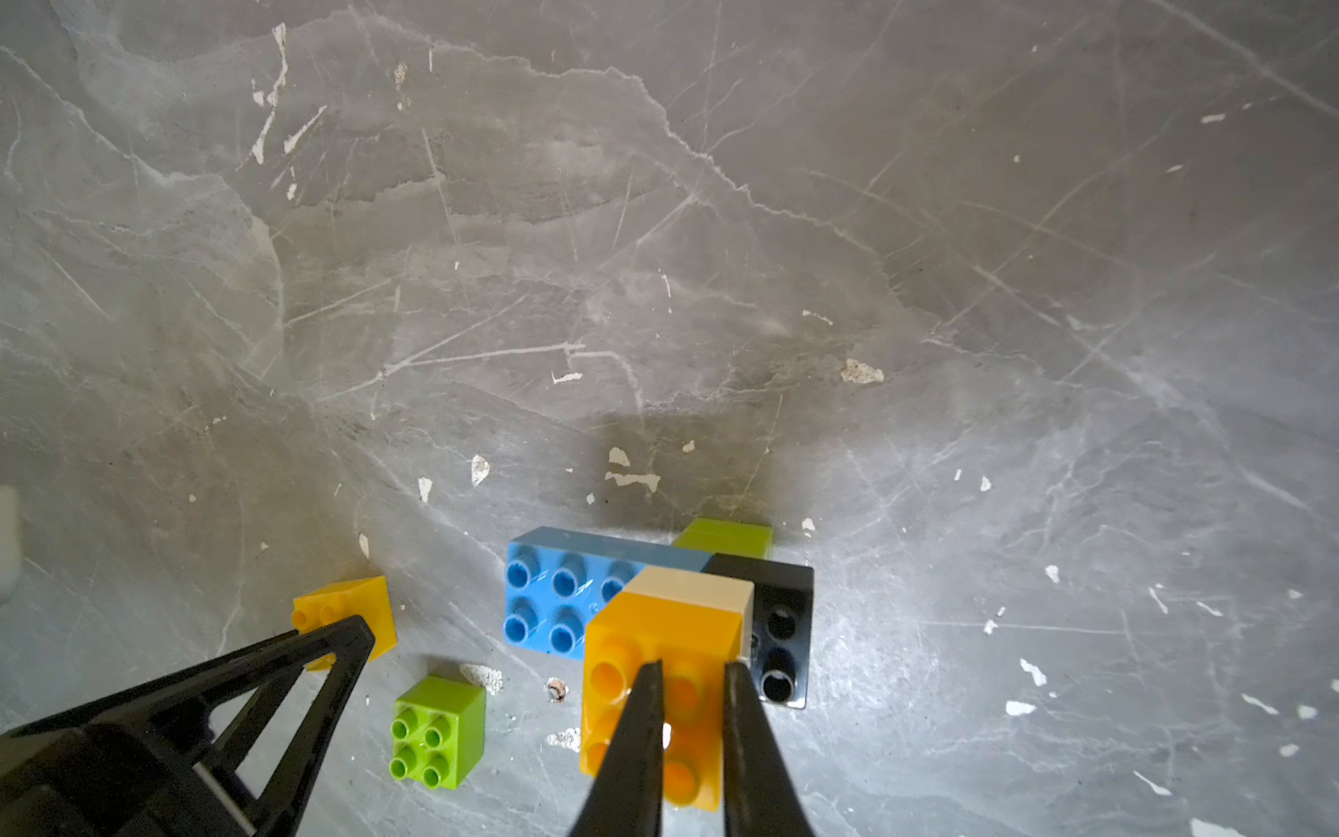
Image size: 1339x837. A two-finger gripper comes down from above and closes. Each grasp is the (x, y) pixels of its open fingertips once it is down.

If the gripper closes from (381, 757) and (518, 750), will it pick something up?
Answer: Yes

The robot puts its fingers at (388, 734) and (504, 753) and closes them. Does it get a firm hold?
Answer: Yes

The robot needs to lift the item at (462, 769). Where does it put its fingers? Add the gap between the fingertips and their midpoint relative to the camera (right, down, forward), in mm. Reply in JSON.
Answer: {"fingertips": [[381, 725], [510, 751]], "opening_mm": 61, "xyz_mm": [-103, 126, 198]}

